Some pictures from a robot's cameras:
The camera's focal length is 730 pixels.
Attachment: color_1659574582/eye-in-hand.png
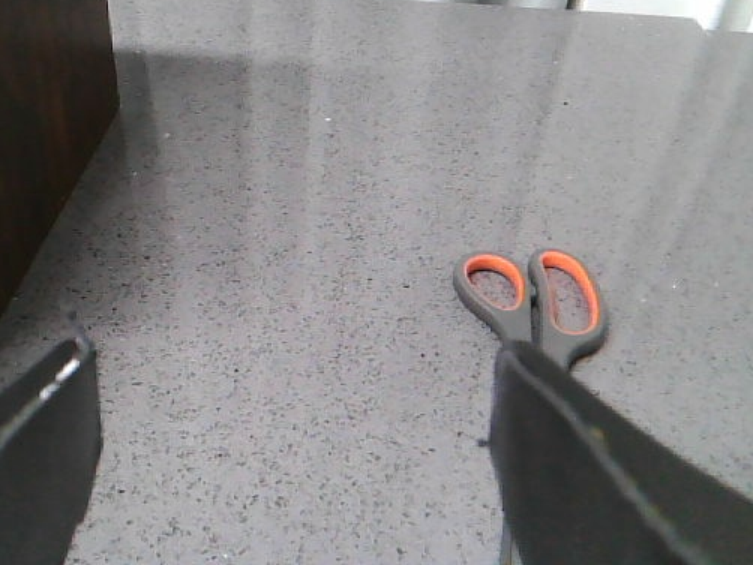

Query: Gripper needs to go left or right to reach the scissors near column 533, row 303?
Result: Pretty sure it's right.
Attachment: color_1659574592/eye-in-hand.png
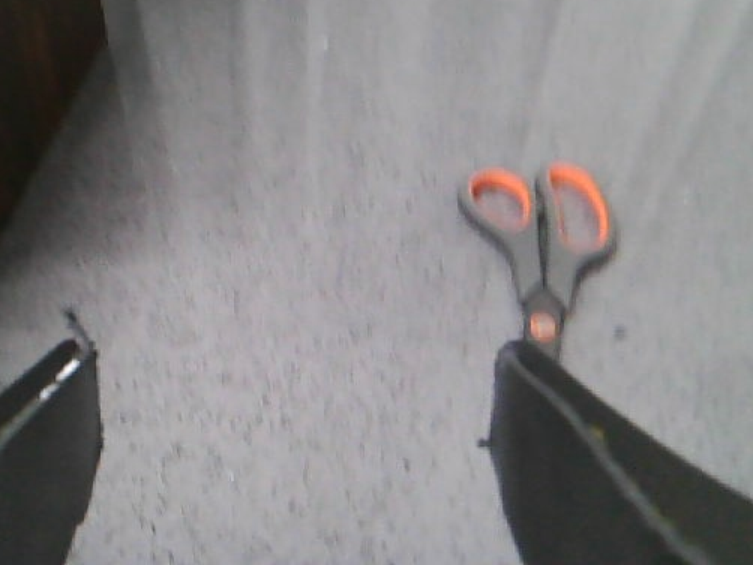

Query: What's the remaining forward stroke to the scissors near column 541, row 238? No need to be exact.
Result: About 0.24 m along the axis.
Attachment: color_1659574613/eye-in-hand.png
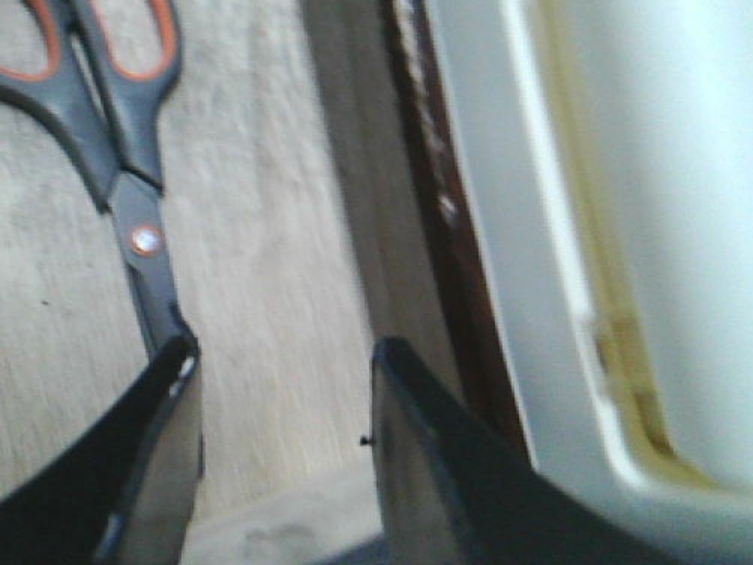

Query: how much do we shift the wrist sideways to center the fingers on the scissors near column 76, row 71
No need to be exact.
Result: 0.07 m left, approximately.
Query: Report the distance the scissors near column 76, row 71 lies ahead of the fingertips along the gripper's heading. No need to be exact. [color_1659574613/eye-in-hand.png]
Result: 0.13 m forward.
